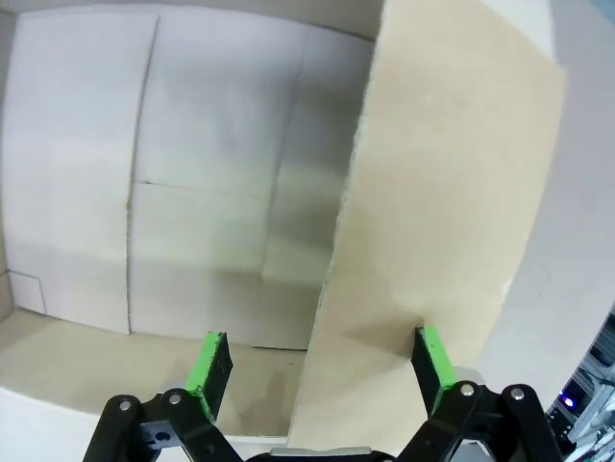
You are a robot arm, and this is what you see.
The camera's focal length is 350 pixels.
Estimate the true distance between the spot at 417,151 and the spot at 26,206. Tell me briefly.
About 27.2 cm apart.
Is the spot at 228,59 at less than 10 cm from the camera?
No.
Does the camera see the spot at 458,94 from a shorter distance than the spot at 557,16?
Yes.
